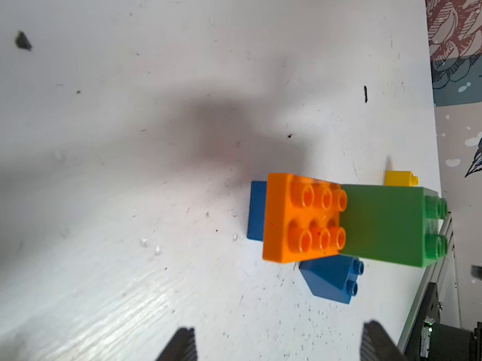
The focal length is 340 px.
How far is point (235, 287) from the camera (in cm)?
18.8
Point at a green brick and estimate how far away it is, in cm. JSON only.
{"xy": [390, 218], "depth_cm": 15.0}
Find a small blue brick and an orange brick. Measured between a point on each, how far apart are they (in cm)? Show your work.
Small blue brick: pixel (333, 274), depth: about 23.3 cm
Orange brick: pixel (305, 203), depth: about 13.3 cm
Gap across the image: about 6.7 cm
Depth gap = 23.3 - 13.3 = 10.0 cm
Distance = sqrt(gap across the image^2 + depth gap^2) = sqrt(6.7^2 + 10.0^2) = 12.0 cm
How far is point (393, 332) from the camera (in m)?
0.405
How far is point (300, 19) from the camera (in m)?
0.252
